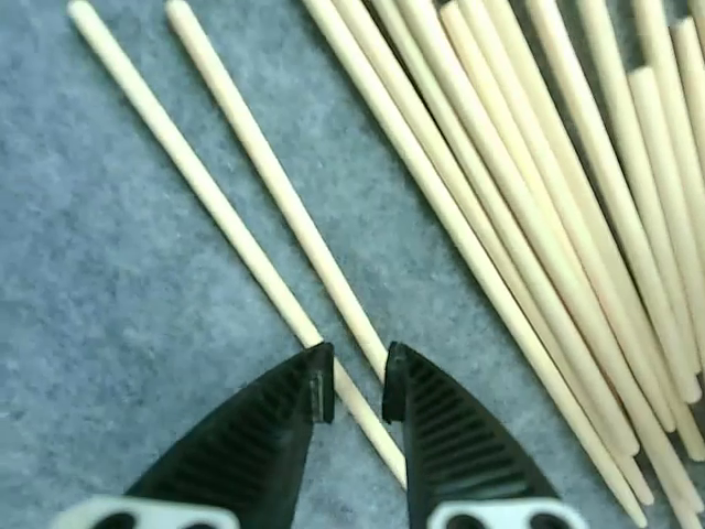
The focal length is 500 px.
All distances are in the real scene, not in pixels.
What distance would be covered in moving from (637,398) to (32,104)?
0.605ft

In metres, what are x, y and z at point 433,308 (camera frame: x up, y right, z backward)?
(-0.012, 0.020, -0.143)

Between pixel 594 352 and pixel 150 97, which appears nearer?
pixel 150 97

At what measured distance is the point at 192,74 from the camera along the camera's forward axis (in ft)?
0.408

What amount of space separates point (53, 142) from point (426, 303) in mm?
107

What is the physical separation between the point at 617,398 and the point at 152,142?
0.152 metres

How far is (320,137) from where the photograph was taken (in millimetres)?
129

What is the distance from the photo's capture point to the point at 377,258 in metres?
0.138

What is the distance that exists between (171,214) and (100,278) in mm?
27

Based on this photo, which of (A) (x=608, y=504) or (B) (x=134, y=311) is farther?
(A) (x=608, y=504)

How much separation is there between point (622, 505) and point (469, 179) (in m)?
0.117

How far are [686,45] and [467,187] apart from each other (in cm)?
6.2

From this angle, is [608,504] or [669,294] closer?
[669,294]

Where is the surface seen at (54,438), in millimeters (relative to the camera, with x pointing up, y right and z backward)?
(-52, -94, -150)

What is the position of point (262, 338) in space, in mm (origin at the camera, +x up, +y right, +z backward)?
(-21, -30, -143)

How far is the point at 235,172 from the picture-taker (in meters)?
0.131

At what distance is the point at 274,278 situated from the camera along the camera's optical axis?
0.447 feet

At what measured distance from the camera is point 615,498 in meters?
0.163

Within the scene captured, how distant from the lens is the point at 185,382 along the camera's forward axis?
0.479ft

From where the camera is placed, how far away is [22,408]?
147mm

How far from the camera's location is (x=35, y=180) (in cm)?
12.9
